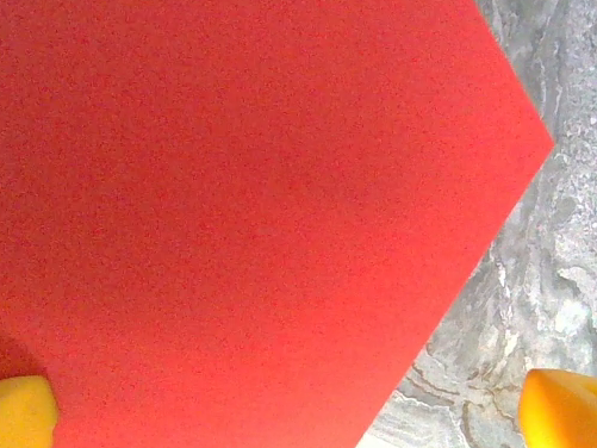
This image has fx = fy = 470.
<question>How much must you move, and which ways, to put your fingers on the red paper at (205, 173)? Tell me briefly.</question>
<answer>1.6 centimetres left, 3.9 centimetres up and 2.2 centimetres forward.</answer>
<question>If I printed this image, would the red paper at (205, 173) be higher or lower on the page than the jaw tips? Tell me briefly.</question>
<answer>The red paper at (205, 173) is higher in the image.</answer>
